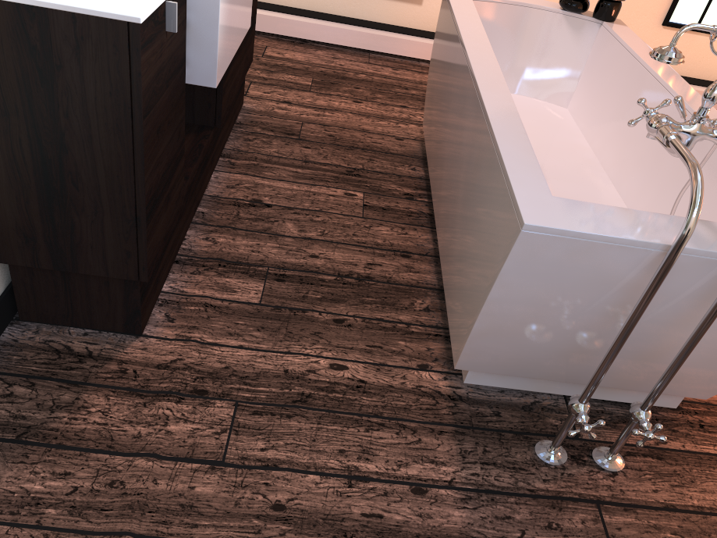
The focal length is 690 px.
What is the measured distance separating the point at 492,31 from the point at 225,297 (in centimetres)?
182

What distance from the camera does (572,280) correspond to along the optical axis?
4.78ft

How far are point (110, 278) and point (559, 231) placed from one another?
3.65ft

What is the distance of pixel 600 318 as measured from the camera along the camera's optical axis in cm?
156

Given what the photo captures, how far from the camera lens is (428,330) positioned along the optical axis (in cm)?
212

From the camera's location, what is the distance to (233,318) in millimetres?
2017

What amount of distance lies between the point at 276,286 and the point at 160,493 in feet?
2.70

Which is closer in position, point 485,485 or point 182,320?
point 485,485

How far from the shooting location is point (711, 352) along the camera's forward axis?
1.66m

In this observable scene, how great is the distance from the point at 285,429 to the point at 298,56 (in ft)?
9.51

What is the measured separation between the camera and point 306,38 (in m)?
4.32

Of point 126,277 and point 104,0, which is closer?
point 104,0

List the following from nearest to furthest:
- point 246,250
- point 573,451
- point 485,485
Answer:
point 485,485
point 573,451
point 246,250

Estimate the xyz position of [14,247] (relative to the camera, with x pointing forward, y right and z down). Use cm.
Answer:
(170, -83, -5)

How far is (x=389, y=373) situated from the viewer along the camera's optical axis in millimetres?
1930

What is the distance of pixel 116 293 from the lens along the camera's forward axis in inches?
71.0

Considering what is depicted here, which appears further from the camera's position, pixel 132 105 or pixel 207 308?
pixel 207 308

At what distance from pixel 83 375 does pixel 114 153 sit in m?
0.58

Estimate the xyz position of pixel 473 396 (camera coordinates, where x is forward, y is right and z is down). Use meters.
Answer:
(1.91, 0.32, 0.35)

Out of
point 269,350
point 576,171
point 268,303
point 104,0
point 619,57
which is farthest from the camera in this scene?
point 619,57

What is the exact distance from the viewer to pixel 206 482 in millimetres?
1547

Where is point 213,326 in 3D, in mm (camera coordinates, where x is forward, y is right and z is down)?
(1975, -413, 165)

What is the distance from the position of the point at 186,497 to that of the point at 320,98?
2.50 metres
